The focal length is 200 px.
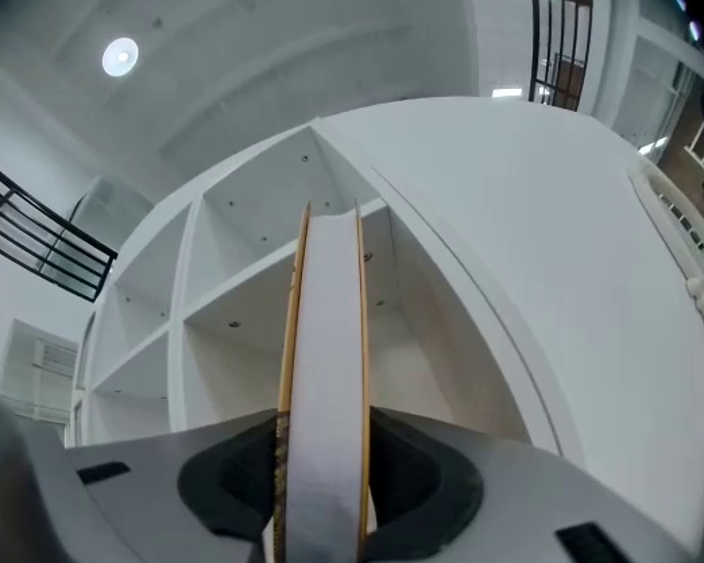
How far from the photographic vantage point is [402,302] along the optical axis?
0.34 metres

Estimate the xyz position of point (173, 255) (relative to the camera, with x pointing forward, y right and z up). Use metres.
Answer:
(0.425, -0.468, 0.082)

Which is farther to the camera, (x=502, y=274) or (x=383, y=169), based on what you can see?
(x=502, y=274)

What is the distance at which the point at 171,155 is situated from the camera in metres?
2.18

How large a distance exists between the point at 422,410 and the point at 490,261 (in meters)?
0.30

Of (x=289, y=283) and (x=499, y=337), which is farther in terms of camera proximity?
(x=289, y=283)

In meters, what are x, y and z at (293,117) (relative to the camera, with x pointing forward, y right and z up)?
(2.520, -0.785, 2.418)

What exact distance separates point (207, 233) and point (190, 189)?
1.54 m

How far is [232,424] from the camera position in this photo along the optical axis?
0.06 metres

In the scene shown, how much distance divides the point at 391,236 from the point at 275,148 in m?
0.32

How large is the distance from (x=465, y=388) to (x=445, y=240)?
0.481 feet

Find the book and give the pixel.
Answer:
(327,404)

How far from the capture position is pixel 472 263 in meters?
0.14

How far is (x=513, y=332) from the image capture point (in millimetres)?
110

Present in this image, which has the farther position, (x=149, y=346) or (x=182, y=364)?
(x=149, y=346)

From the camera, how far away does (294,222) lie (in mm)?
510

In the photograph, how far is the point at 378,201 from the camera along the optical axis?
0.19m

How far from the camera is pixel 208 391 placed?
0.18m
